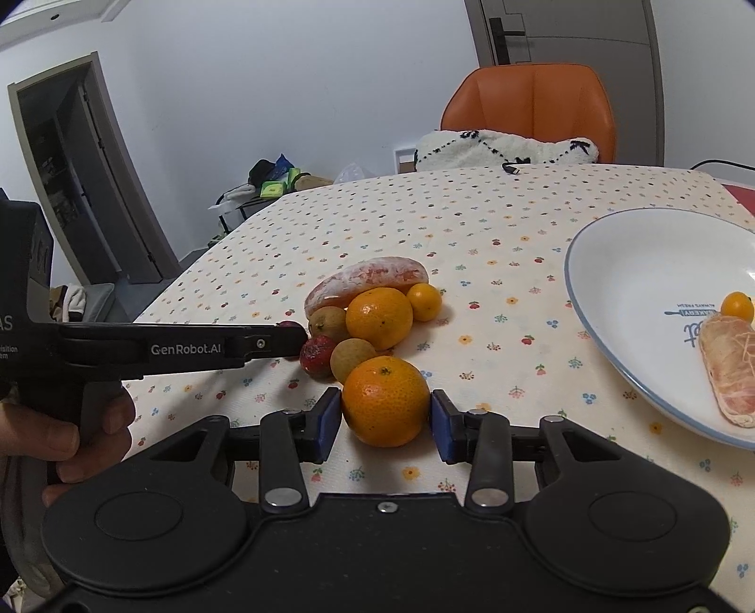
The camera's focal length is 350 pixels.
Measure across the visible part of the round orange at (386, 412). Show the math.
True size ≈ 3.6 cm
Edge pixels: (386, 356), (386, 448)
Apparent size = 448 - 356 = 92 px
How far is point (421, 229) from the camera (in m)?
0.339
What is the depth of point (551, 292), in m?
0.221
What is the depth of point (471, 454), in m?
0.097
